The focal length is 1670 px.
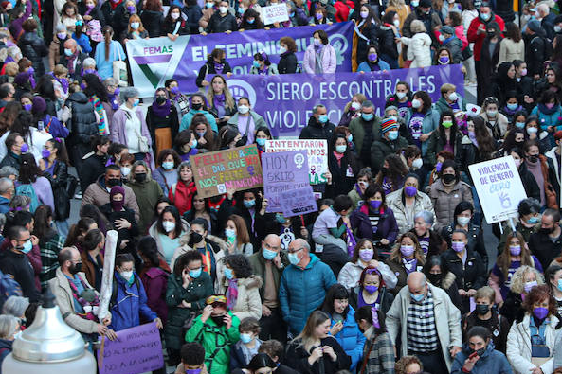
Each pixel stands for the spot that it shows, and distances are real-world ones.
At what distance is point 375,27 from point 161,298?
9794mm

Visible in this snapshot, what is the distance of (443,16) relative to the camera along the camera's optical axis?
79.2ft

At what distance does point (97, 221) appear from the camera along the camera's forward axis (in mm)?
14283

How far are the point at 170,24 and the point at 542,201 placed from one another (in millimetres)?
8551

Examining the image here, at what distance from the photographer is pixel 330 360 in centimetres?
1181

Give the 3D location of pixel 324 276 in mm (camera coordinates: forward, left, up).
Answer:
(13576, -353, -720)

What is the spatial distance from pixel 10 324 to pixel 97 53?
10.6 metres

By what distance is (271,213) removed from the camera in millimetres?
16610

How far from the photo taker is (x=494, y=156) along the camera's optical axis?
17151mm

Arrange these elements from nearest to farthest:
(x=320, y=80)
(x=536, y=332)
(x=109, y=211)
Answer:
(x=536, y=332) < (x=109, y=211) < (x=320, y=80)

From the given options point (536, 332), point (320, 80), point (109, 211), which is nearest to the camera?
point (536, 332)

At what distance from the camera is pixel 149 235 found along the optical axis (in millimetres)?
14490

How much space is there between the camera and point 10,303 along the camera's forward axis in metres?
12.5

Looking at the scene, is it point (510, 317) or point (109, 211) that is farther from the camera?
point (109, 211)

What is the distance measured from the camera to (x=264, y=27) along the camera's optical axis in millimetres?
23575

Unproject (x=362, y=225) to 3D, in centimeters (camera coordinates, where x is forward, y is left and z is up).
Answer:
(1534, -75, -36)

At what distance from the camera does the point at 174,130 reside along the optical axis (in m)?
18.7

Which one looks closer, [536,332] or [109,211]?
[536,332]

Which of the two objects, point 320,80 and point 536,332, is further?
point 320,80

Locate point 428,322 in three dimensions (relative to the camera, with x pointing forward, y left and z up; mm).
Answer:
(12484, -1103, -1011)

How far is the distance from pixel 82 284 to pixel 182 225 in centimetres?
161

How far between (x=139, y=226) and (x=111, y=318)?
245 centimetres

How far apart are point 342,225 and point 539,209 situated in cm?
201
